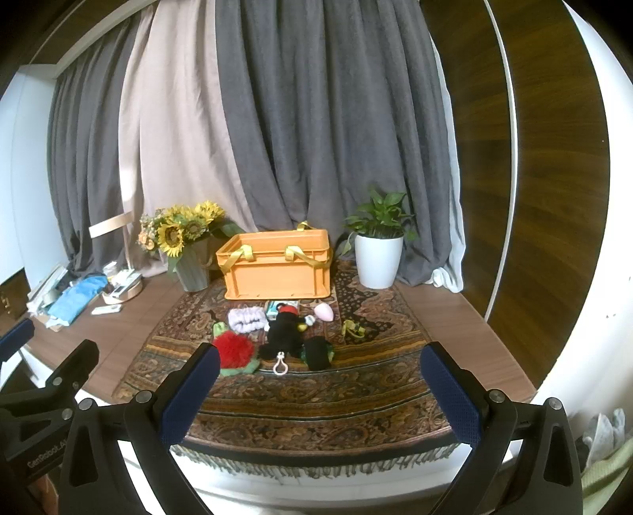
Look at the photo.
Estimate depth: point (310, 270).
a) 33.8 cm
b) 61.5 cm
b

Guess how far point (306, 101) is from the lens.
a) 35.6 cm
b) 61.5 cm
c) 20.6 cm
b

Depth of point (165, 251) from the viewer?
a) 179.7 cm
b) 320.7 cm
c) 56.4 cm
d) 100.7 cm
c

In terms of distance to the camera, which is greater: point (239, 452) or point (245, 414)?
a) point (239, 452)
b) point (245, 414)
b

Depth ordering question: point (484, 445) in front of point (340, 425) relative to the camera?
a) No
b) Yes
b

